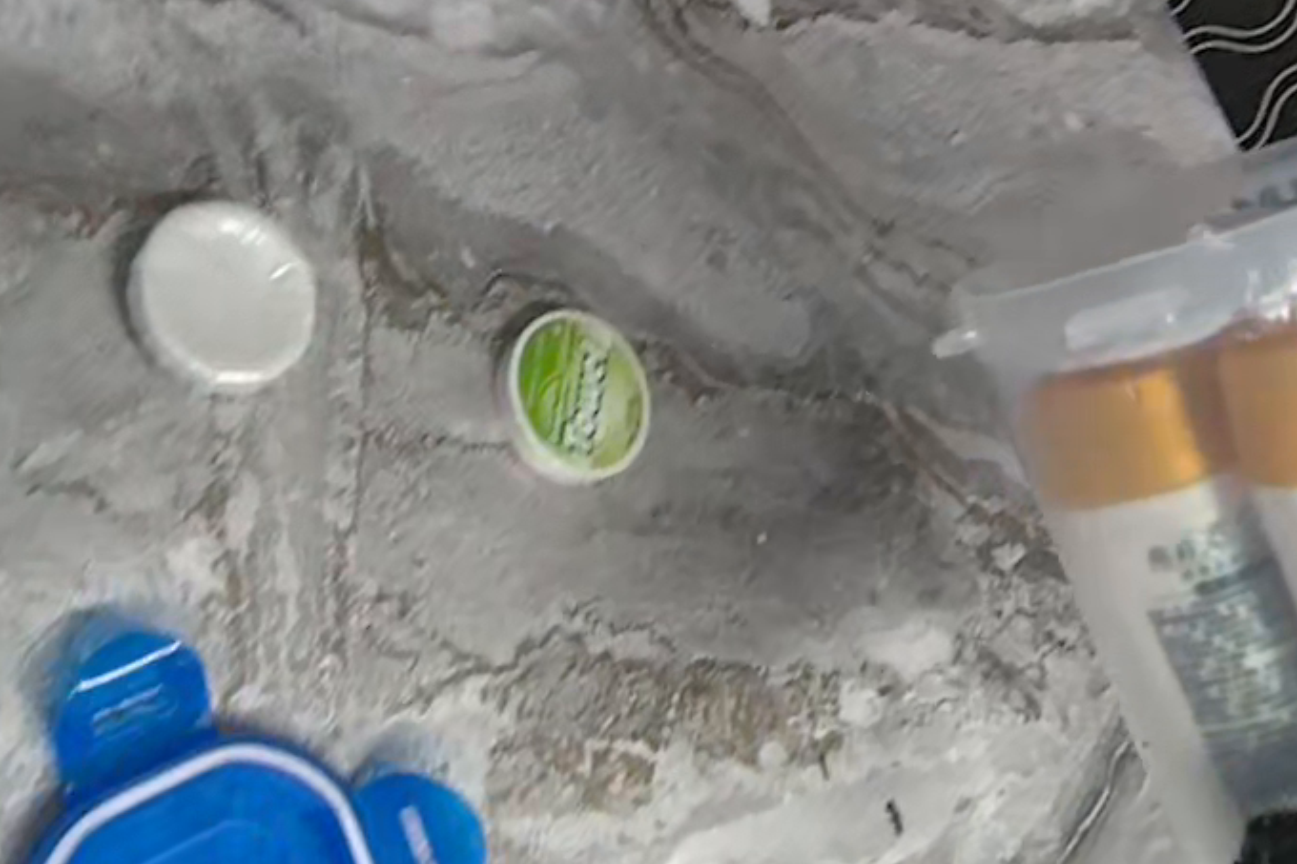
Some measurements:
Operator: From where this photo was taken, how far away is the lid located at 220,285?
A: 14.7 centimetres B: 21.3 centimetres C: 30.7 centimetres D: 10.2 centimetres
Robot: C
Operator: Ignore everything else; how wide is the lid located at 220,285?
A: 2.1 centimetres B: 4.4 centimetres
Robot: B
